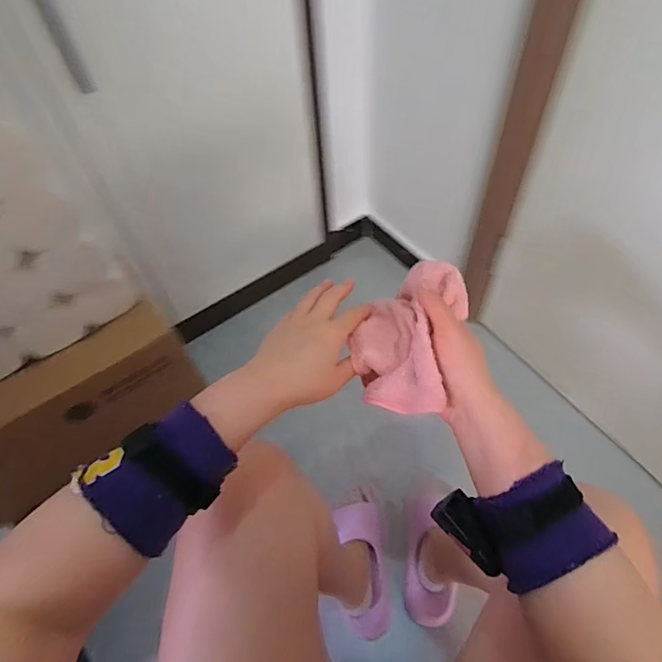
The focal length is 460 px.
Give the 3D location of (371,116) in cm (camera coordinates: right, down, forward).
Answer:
(9.3, -47.9, 104.9)

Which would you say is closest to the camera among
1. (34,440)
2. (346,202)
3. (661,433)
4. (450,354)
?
(450,354)

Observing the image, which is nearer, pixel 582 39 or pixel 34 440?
pixel 582 39

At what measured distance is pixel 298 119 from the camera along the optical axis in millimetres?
972

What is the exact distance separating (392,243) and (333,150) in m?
0.359

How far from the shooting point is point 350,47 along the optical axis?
925 mm

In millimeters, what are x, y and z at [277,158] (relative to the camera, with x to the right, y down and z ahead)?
(-114, -372, 1027)

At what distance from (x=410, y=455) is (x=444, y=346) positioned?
2.204ft

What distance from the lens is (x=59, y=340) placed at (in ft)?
2.556

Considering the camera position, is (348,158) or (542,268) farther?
(348,158)

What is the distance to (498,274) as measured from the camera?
100.8 centimetres

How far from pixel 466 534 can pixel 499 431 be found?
0.100 meters

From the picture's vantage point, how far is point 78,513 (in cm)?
31.4

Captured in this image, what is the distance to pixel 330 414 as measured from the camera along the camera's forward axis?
1.026 m

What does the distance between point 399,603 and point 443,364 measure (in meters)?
0.643

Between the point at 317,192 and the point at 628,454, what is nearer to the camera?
the point at 628,454

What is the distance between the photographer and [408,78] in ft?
3.269

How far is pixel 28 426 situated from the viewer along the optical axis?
2.467 feet

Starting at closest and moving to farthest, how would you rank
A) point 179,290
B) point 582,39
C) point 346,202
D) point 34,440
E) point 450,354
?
point 450,354
point 582,39
point 34,440
point 179,290
point 346,202

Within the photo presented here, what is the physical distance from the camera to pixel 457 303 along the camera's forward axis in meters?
0.426

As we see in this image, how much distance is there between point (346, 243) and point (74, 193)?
0.792 metres

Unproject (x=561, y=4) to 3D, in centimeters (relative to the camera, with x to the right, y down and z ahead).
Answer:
(31.0, -43.8, 62.2)

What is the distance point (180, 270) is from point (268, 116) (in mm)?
377
